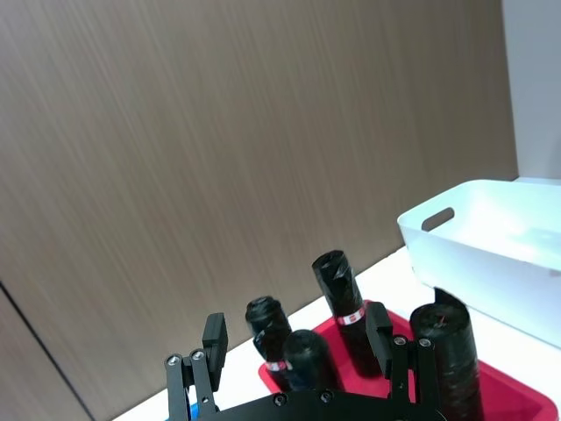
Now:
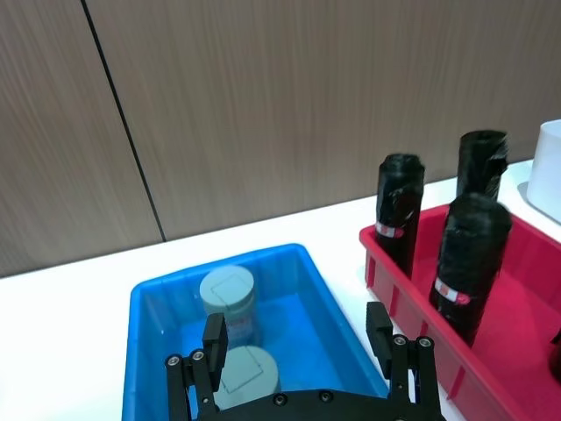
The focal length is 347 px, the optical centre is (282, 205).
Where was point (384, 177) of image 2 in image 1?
[250, 324]
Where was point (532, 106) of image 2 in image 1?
[399, 196]
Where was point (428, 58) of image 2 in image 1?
[291, 192]
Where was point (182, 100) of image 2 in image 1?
[84, 293]
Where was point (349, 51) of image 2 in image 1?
[221, 209]
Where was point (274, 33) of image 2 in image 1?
[152, 217]
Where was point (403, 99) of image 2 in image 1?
[284, 228]
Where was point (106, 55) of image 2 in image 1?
[5, 280]
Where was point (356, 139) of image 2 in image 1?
[255, 272]
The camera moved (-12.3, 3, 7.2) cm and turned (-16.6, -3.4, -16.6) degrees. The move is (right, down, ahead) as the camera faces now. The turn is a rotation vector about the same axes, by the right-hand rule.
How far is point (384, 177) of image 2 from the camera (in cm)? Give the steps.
Match in image 1: (250, 324)
Lens distortion: small
Corrected for the turn = (250, 324) rotated by (16.6, 3.4, 16.6) degrees = (255, 210)
Parallax in x = 255 - 384 = -129 px
Pixels from centre = 255 - 282 = -27 px
Depth = (focal length * move right - pixels from centre * move ahead) / parallax = (347 * (-12.3) - (-27) * 7.2) / (-129) = (-4268.1 - (-194.4)) / (-129) = -4073.7 / (-129) = 31.6 cm
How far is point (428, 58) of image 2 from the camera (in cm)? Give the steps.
Match in image 1: (291, 192)
Lens distortion: small
Corrected for the turn = (291, 192) rotated by (16.6, 3.4, 16.6) degrees = (331, 95)
Parallax in x = 331 - 428 = -97 px
Pixels from centre = 331 - 282 = 49 px
Depth = (focal length * move right - pixels from centre * move ahead) / parallax = (347 * (-12.3) - 49 * 7.2) / (-97) = (-4268.1 - 352.8) / (-97) = -4620.9 / (-97) = 47.6 cm
